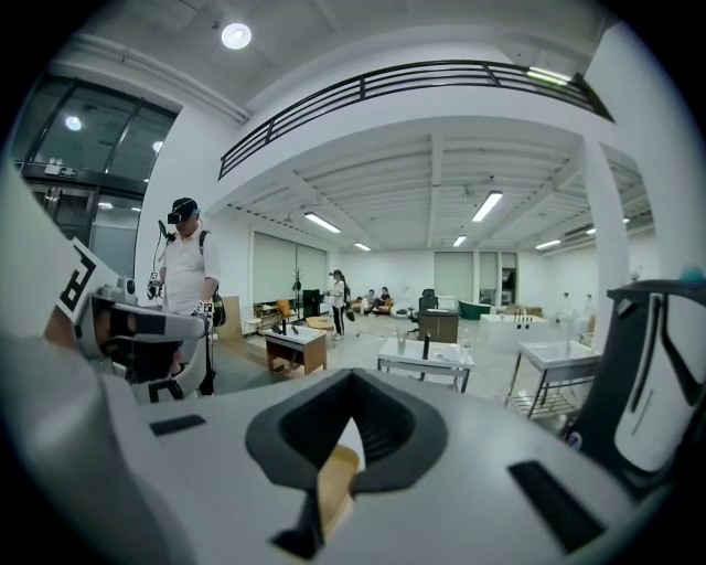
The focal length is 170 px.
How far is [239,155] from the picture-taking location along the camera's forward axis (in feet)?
6.893

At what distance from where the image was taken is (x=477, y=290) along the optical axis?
4.379m

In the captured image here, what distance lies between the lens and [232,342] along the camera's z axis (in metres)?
2.393

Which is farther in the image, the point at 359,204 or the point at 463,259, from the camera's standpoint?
the point at 463,259

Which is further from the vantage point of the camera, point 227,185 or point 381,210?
point 381,210

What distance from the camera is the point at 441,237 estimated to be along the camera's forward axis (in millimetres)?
4487

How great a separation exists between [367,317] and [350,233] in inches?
109.57

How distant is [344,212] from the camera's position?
3.450 meters

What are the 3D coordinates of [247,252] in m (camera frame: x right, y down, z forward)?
(-2.410, -0.727, 3.337)

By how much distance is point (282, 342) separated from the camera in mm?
1583

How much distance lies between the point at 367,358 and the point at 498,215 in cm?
410.3

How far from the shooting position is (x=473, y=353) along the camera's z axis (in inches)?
100.20

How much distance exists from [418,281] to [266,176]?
4649 mm

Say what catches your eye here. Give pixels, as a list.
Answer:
- container (332,487)

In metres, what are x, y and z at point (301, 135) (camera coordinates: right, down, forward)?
(-0.576, -1.622, 1.403)

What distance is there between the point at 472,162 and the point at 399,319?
4.532 metres

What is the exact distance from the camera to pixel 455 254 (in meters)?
4.625
